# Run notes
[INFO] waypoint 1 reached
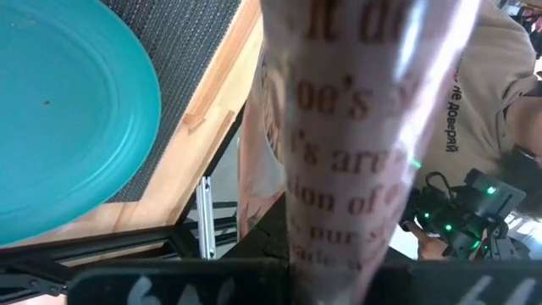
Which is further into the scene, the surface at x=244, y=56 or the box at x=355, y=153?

The surface at x=244, y=56, I'd say.

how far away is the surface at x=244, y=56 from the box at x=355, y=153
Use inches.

Roughly 15 inches in a straight line.

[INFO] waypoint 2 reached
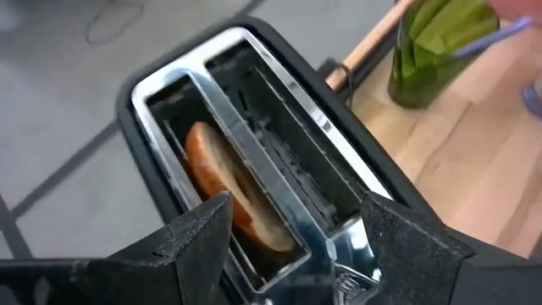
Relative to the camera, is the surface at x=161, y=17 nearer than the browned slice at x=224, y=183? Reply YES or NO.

NO

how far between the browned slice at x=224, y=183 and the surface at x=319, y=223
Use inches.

I'd say 2 inches.

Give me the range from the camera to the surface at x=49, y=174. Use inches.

About 54 inches from the camera.

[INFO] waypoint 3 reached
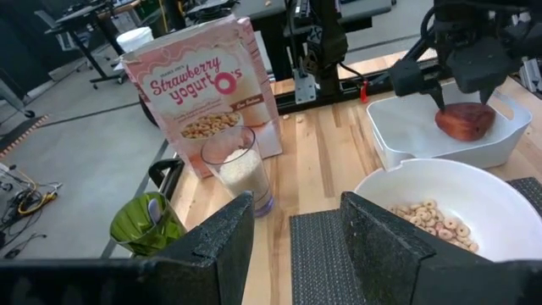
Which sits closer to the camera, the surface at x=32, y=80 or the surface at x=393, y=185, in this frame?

the surface at x=393, y=185

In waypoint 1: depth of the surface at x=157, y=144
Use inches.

Close to 14 inches.

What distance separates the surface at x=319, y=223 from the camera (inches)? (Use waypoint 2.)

The depth is 5 inches.

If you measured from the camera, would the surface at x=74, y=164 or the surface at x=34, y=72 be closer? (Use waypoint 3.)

The surface at x=74, y=164 is nearer the lens.

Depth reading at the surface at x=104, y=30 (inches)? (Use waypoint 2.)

68 inches from the camera.

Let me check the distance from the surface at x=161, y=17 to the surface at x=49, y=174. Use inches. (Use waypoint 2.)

Just about 44 inches.

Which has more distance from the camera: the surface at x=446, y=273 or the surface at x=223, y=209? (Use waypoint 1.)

The more distant is the surface at x=223, y=209.

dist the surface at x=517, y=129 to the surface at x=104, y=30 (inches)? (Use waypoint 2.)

I get 83 inches.

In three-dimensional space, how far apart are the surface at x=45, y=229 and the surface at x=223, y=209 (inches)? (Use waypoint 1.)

13 inches

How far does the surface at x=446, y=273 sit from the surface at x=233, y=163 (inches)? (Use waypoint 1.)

Just about 20 inches.

